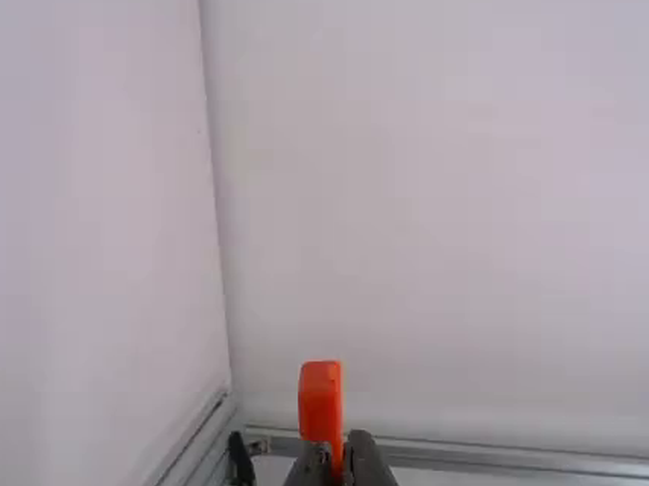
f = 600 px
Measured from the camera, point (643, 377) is 0.883 m away.
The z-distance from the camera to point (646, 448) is 0.911 m.
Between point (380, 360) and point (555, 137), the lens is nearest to point (555, 137).
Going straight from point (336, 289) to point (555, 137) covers 0.399 m.
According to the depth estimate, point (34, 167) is 0.538 m from the camera.
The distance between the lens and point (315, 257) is 0.951 m.
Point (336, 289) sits 0.956 m from the camera.
